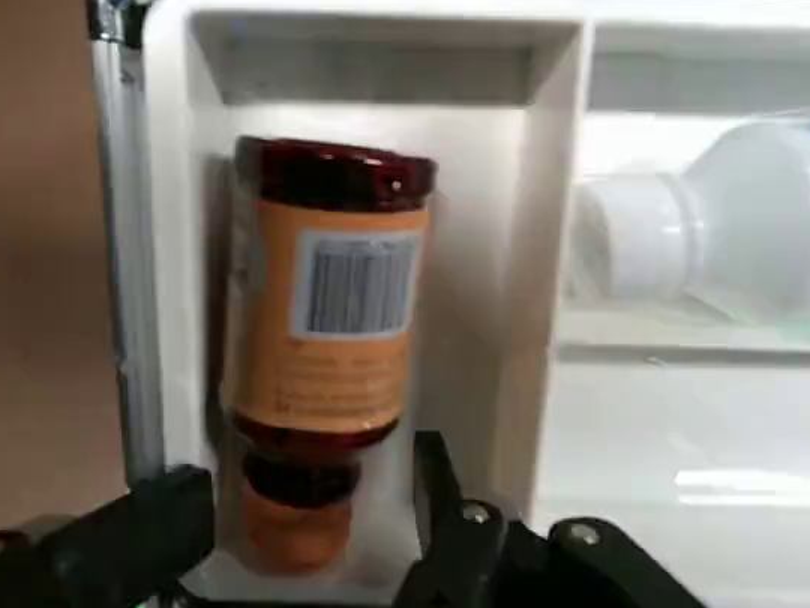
Input: To centre the hydrogen peroxide at column 743, row 222 by trimming the frame, which side should I trim, left or right?
Output: left
Input: If the photo were rotated a quarter turn counterclockwise, would the hydrogen peroxide at column 743, row 222 end up nearer the bottom or top?
Output: top
